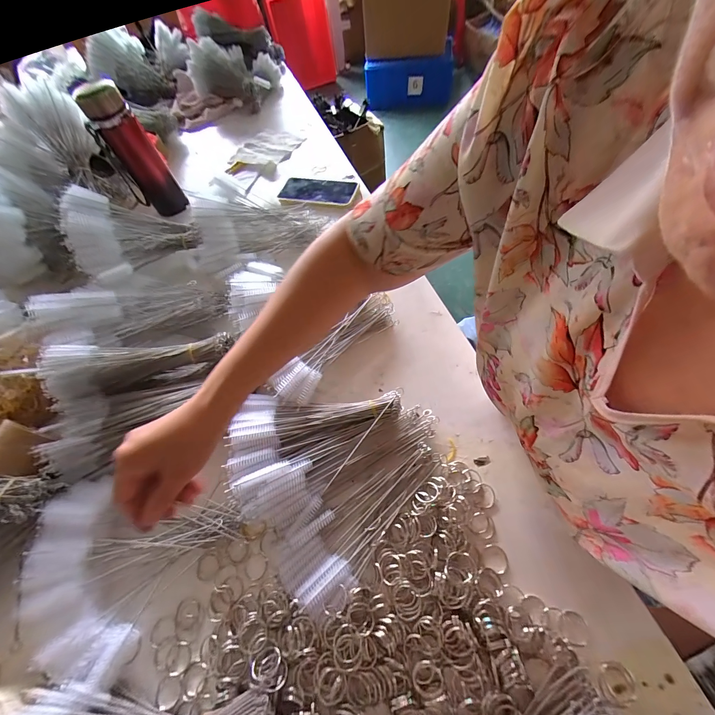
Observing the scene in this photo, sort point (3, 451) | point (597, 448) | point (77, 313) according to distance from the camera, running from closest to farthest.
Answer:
point (597, 448)
point (3, 451)
point (77, 313)

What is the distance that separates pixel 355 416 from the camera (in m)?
0.36

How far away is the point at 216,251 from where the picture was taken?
516mm

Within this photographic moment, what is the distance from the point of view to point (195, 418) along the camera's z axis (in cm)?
26.9

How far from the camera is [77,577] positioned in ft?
1.01

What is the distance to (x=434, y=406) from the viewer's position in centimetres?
39.2

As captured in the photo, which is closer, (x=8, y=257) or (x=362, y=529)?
(x=362, y=529)

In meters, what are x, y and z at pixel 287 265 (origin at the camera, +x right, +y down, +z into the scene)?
(-0.128, -0.168, 0.561)

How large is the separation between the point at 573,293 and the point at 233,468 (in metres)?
0.34

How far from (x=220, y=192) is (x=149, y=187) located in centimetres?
19.1

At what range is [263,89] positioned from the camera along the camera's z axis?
0.77m

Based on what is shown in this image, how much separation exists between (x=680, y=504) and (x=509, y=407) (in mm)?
118

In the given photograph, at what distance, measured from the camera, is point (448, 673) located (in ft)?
0.85

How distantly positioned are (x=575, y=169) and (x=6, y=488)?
1.862 feet

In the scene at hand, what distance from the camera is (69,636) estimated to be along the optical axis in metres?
0.28

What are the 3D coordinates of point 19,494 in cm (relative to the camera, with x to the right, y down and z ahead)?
(-34.9, 14.1, 31.8)

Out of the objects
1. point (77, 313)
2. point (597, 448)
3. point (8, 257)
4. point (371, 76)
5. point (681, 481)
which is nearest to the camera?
point (681, 481)

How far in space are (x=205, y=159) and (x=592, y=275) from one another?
928 mm

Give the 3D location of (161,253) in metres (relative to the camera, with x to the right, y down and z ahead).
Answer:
(-0.338, -0.178, 0.528)

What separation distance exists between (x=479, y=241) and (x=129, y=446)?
1.069 feet

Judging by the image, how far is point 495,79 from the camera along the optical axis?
6.75 inches

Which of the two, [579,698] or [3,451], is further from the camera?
[3,451]

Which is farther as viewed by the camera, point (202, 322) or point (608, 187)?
point (202, 322)
